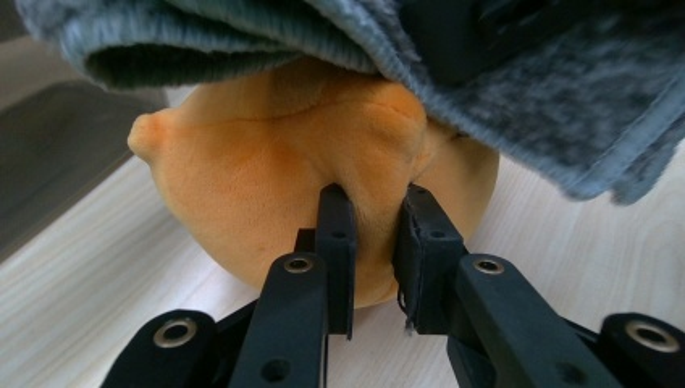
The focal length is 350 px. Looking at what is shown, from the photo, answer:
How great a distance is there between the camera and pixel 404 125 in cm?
8.0

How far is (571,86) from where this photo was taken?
7.6 centimetres

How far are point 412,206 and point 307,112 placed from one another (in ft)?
0.137

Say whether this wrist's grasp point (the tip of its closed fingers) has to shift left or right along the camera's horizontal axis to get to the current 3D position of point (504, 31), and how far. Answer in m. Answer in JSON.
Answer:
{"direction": "right", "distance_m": 0.024}

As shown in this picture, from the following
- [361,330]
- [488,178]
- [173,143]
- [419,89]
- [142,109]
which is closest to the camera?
[419,89]

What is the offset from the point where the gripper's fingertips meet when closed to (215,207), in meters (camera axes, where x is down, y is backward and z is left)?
(-0.002, -0.007, 0.054)

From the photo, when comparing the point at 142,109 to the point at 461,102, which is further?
the point at 142,109

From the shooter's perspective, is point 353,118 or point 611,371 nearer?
point 611,371

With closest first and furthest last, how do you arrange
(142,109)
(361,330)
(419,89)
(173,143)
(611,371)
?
(611,371)
(419,89)
(173,143)
(361,330)
(142,109)

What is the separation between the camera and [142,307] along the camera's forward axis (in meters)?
0.170

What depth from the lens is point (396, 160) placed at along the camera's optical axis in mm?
85

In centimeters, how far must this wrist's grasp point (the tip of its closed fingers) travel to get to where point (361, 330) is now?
8.0

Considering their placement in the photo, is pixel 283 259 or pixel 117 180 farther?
pixel 117 180

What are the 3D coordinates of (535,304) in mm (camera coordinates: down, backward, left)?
(20, -61, -34)

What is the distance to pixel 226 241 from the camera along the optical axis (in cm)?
11.4

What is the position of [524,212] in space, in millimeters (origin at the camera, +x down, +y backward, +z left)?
(12, -217, -114)

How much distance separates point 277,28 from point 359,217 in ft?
0.161

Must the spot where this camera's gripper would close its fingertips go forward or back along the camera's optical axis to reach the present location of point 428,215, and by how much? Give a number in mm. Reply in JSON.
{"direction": "back", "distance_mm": 26}

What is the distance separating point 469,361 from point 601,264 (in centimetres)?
17.3

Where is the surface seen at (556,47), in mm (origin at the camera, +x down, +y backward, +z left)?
(-31, -75, -47)

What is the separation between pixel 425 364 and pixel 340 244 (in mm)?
112

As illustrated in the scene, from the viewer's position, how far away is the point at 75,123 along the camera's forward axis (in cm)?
25.1

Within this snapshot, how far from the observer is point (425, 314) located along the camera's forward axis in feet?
0.265

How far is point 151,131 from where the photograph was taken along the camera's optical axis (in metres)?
0.115

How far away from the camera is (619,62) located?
0.071 metres

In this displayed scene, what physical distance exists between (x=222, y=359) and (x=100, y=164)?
0.217 meters

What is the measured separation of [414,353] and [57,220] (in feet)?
0.691
